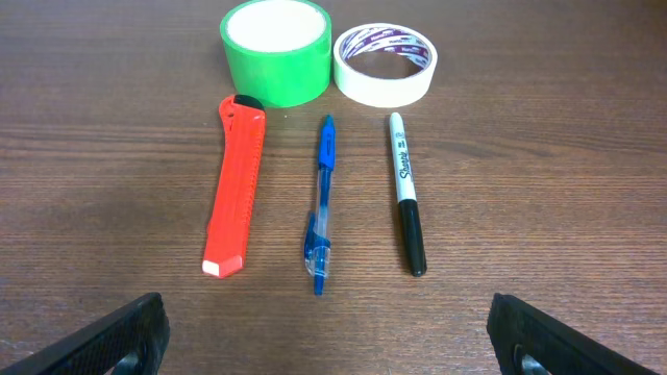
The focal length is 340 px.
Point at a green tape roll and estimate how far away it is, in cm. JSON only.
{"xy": [274, 31], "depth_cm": 31.3}
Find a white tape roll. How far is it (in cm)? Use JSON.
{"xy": [380, 93], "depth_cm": 27.8}
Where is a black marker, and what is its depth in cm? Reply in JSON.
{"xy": [409, 209], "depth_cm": 21.9}
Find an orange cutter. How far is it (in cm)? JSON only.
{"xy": [242, 109], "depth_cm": 26.2}
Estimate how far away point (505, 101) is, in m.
0.296
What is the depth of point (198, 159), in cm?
25.3
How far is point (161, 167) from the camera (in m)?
0.248
